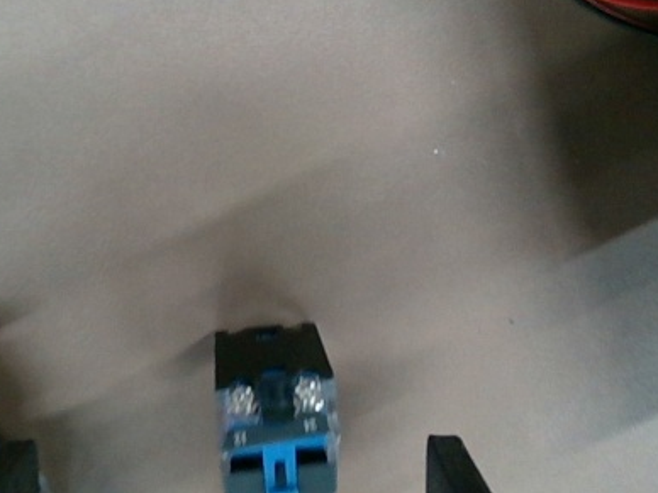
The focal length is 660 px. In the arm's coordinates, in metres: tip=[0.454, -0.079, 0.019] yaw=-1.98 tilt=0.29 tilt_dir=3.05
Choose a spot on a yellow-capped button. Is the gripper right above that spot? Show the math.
Yellow-capped button: at (273, 417)
Going straight down, the gripper lands at: (237, 452)
Error right in the image ≈ 0.009 m
Error up in the image ≈ 0.009 m
Image right, in the arm's axes = (cos(yaw), sin(yaw)) = (cos(-1.98), sin(-1.98)) = (-0.398, -0.917)
Image up, in the arm's axes = (-sin(yaw), cos(yaw)) = (0.917, -0.398)
Move = error right × image right + error up × image up = 0.009 × (-0.398, -0.917) + 0.009 × (0.917, -0.398) = (0.005, -0.012) m
Target = tip + move = (0.454, -0.079) + (0.005, -0.012) = (0.459, -0.091) m
Length of the move = √(0.005² + (-0.012)²) = 0.013 m
Lined up (within 0.02 m)? 0.013 < 0.02, so yes
